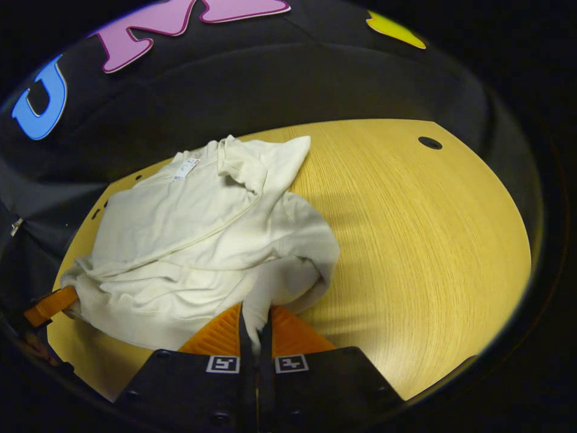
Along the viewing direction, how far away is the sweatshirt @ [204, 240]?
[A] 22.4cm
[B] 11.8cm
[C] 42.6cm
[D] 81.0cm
[A]
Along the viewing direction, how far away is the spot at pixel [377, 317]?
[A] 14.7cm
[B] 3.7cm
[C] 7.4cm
[A]
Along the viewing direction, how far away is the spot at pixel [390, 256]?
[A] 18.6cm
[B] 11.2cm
[A]
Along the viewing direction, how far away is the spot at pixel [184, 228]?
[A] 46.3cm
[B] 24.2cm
[B]
